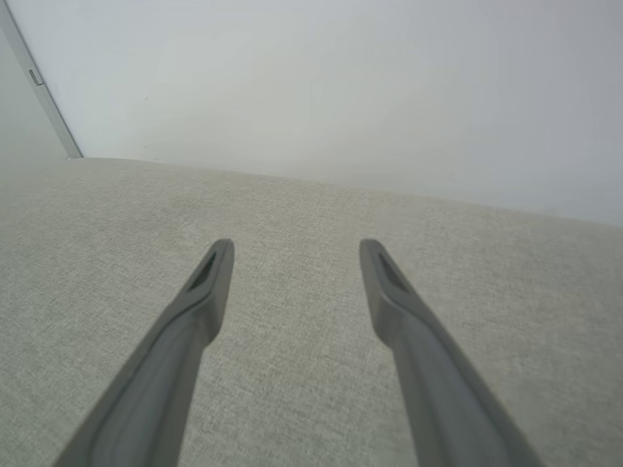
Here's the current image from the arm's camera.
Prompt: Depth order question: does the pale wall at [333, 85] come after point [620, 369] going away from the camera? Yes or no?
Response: yes

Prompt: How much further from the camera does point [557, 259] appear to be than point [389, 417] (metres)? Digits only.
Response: 0.082

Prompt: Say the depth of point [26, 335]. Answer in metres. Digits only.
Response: 0.186

